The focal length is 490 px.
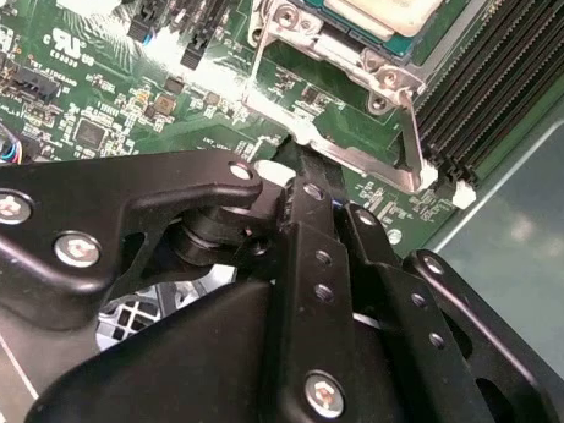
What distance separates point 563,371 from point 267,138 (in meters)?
0.14

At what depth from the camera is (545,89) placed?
0.626 ft

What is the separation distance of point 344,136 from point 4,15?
0.469 ft

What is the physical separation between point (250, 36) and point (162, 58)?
37mm

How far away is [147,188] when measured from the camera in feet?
0.30

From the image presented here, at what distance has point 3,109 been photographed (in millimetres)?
202

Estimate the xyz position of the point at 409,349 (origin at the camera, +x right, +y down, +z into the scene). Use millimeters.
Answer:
(21, 23, 82)

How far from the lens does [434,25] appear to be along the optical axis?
0.589 feet

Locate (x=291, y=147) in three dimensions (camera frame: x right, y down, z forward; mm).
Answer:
(3, -21, 161)

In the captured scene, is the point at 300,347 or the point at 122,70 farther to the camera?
the point at 122,70

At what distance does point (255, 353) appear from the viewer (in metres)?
0.07

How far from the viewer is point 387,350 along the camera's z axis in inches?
3.46

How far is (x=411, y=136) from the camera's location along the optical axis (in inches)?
7.73

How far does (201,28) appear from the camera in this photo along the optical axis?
0.574 feet

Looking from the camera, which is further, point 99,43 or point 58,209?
point 99,43

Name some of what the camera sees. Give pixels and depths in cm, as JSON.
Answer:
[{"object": "silvery locking lever", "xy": [415, 139], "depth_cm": 19.3}, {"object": "cpu cover", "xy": [397, 75], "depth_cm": 18.6}]

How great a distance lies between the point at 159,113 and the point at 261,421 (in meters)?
0.16

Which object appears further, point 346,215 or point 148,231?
point 346,215
